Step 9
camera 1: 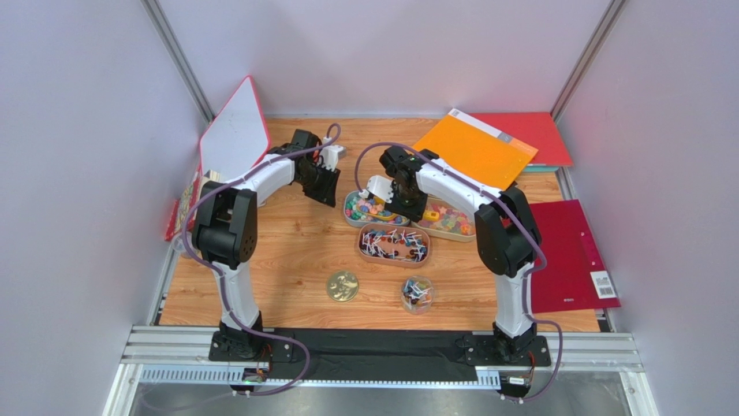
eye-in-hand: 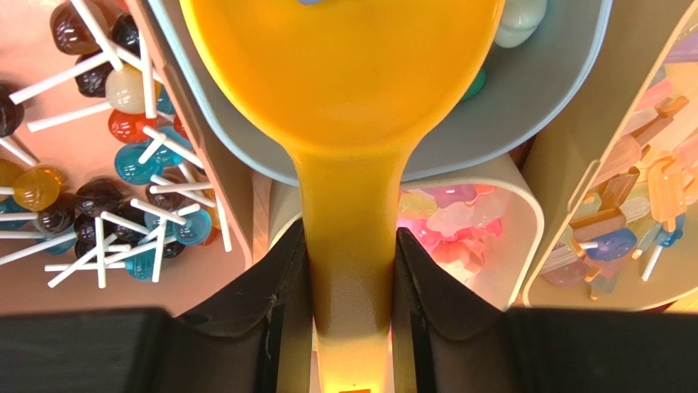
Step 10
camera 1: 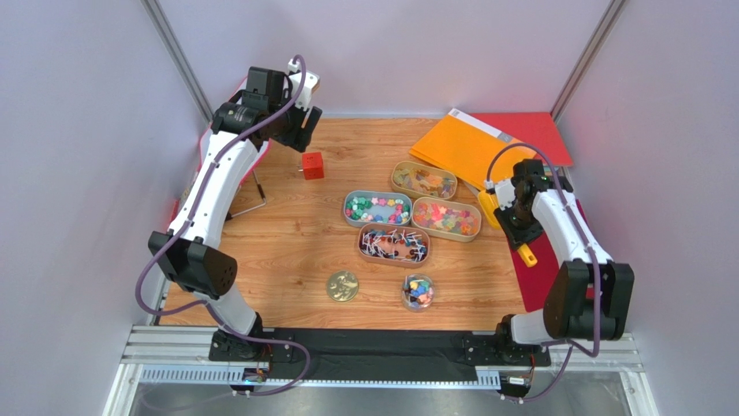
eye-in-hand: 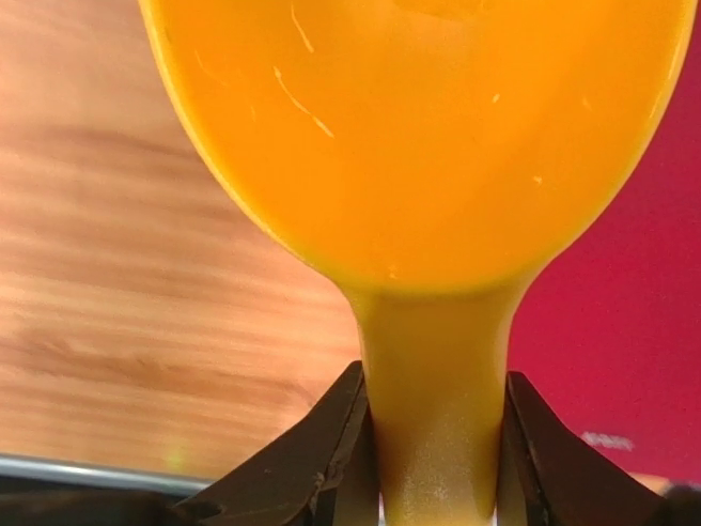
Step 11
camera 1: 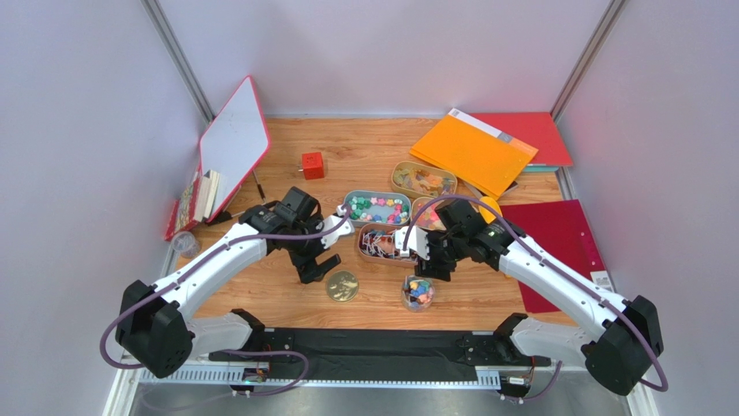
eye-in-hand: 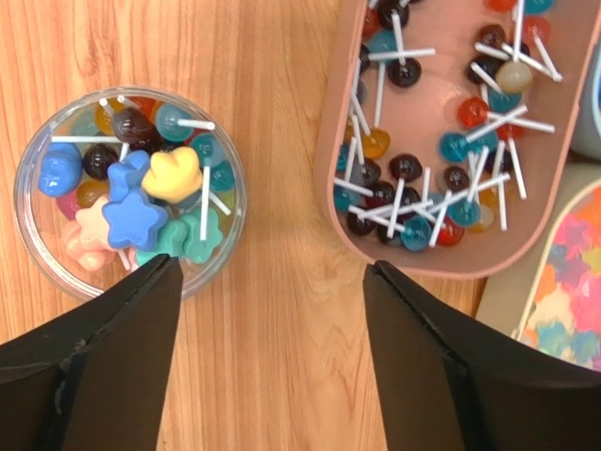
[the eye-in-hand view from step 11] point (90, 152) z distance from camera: 203 millimeters
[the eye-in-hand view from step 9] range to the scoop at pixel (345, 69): 91 millimeters
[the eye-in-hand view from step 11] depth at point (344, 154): 237 millimeters
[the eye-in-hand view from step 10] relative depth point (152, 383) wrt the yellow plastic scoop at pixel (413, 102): 190 millimeters
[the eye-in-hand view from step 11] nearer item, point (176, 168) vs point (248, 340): point (176, 168)
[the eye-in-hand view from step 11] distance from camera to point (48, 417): 65 millimeters
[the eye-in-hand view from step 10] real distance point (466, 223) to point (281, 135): 26 millimeters
